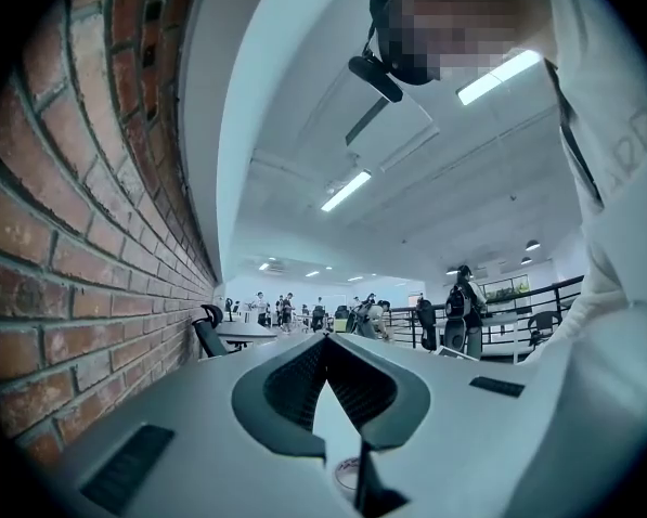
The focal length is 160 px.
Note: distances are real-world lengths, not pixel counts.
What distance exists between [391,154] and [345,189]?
3.026ft

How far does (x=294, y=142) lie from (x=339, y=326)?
13.643 feet

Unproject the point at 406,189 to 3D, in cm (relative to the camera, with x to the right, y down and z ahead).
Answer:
(184.3, -155.3, 319.3)

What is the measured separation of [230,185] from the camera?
82.6 centimetres

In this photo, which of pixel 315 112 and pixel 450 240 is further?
pixel 450 240

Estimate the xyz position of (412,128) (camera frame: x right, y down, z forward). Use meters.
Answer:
(1.005, -1.499, 1.411)

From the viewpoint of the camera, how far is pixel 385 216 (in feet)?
13.889

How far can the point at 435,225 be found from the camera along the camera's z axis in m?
4.410

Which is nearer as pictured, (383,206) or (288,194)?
(288,194)

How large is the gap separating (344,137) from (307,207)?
1.853 meters

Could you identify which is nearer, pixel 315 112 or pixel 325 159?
pixel 315 112

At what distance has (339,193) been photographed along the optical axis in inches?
104.48

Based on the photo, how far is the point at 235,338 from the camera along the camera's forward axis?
60.00 inches

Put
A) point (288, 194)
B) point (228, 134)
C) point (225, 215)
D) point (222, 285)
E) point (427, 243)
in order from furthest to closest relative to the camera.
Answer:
point (427, 243)
point (288, 194)
point (222, 285)
point (225, 215)
point (228, 134)

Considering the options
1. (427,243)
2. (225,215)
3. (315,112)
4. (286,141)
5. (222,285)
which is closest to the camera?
(225,215)

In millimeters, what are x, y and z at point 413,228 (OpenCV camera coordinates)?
(2827, -969, 4673)

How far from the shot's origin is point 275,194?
10.329 feet

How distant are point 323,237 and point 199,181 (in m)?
3.739

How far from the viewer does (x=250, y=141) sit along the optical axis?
42.78 inches

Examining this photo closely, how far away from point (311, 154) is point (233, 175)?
6.569 ft

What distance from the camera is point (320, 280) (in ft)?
19.390

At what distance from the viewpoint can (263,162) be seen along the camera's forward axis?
6.331ft

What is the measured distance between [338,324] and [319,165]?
149.12 inches
